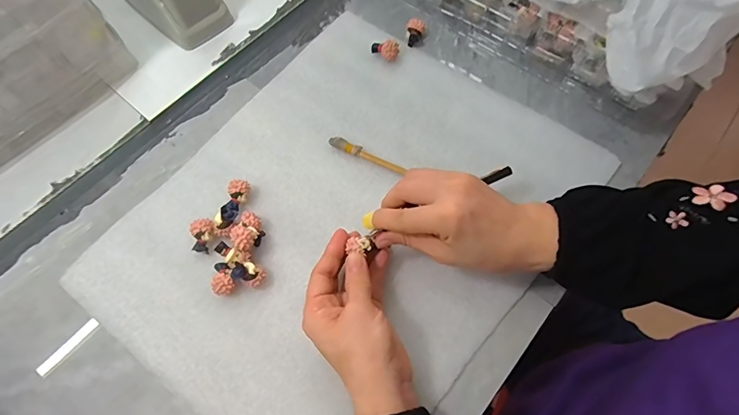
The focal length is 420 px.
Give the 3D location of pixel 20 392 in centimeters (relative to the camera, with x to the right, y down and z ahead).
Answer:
(-28.0, 14.9, 33.5)

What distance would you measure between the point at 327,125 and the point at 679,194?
1.013 feet

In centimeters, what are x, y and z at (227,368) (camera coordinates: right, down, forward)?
(-11.4, 12.9, 33.4)

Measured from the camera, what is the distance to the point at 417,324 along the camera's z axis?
346 mm

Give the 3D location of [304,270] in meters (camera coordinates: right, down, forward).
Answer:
(-0.057, 0.055, 0.365)

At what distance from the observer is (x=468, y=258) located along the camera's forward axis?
29.5 centimetres

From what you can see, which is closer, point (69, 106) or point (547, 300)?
point (547, 300)

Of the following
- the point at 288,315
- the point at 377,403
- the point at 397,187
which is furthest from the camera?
the point at 288,315

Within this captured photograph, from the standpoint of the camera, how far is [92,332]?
0.349 meters

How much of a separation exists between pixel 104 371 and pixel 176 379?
61 millimetres

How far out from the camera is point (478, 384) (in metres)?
0.332

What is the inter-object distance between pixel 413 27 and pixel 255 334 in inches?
14.29

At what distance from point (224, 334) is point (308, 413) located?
0.095 m

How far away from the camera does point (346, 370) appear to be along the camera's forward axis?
11.11 inches

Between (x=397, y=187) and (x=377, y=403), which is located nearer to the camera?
(x=377, y=403)

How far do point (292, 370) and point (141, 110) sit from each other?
1.054 feet

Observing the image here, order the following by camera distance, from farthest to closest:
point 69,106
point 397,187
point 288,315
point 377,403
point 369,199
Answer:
1. point 69,106
2. point 369,199
3. point 288,315
4. point 397,187
5. point 377,403

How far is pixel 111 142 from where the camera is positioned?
1.418 feet

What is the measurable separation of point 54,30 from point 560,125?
495mm

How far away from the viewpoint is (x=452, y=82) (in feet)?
1.465

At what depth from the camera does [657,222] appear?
0.301 metres

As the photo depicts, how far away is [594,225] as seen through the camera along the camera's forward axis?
0.299 m

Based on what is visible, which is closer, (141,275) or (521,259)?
(521,259)
